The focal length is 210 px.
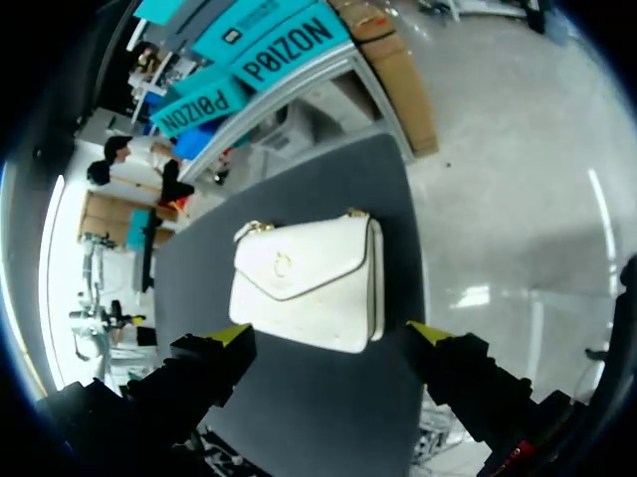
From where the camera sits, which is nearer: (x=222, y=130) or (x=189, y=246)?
(x=189, y=246)

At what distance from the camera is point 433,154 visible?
2.981 feet

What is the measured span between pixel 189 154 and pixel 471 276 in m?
1.326

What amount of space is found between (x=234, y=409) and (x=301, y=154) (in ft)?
4.338

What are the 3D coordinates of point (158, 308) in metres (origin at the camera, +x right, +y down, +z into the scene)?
(-0.821, 0.296, 0.743)

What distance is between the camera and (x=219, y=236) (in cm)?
44.1

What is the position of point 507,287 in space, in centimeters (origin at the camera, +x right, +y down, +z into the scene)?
(74.8, 17.0, 64.3)

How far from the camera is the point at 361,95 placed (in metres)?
0.891

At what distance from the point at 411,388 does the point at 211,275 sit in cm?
45.4

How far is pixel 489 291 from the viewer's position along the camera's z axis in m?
0.688

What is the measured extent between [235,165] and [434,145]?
1829 millimetres

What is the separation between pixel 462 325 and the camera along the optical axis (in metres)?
0.726

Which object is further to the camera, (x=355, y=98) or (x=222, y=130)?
(x=355, y=98)

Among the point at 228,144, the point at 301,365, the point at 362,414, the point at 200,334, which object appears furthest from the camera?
the point at 228,144

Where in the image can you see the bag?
[304, 283]

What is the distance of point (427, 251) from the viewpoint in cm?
86.9

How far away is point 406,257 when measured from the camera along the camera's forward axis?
22.0cm

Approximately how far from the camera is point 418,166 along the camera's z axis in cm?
94.8
